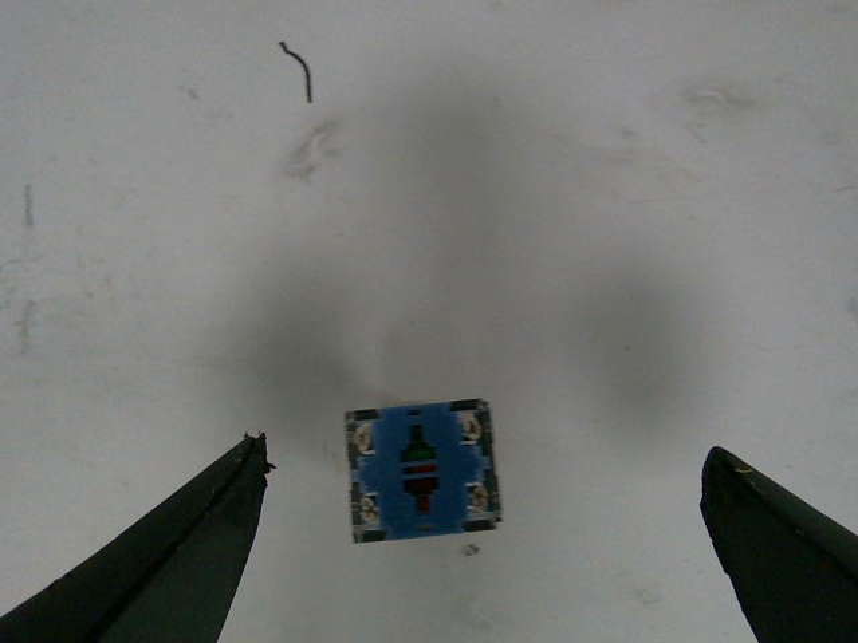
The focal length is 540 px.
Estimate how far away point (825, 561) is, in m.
0.072
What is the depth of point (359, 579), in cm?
18.5
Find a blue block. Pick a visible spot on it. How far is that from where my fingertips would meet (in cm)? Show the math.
Where the fingertips would meet: pixel (476, 441), depth: about 10.2 cm
Blue block: pixel (421, 458), depth: about 12.5 cm
Ahead = object depth - fingertip depth = 12.5 - 10.2 = 2.3 cm
Right of the fingertips: about -1.1 cm
Down from the fingertips: about 0.9 cm
Straight-line distance = sqrt(ahead^2 + right^2 + down^2) = sqrt(2.3^2 + (-1.1)^2 + 0.9^2) = 2.7 cm
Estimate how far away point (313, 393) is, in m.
0.201
